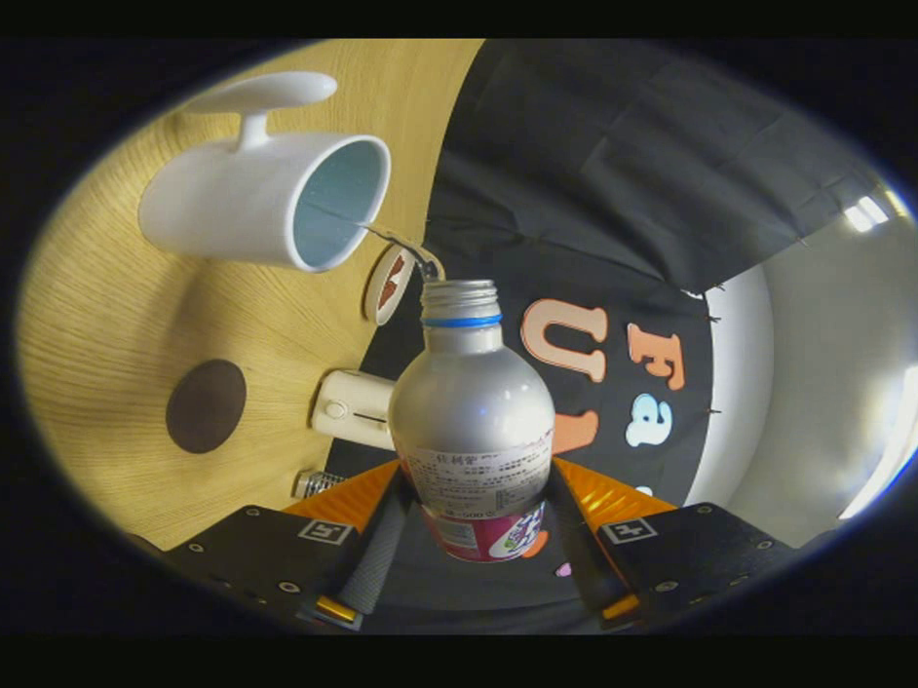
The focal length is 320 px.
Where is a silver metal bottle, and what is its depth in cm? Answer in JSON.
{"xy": [473, 401], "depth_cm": 10.0}
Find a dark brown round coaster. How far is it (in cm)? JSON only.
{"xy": [209, 397], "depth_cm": 18.9}
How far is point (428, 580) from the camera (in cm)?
67.2
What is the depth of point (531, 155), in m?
0.691
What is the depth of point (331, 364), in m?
0.527
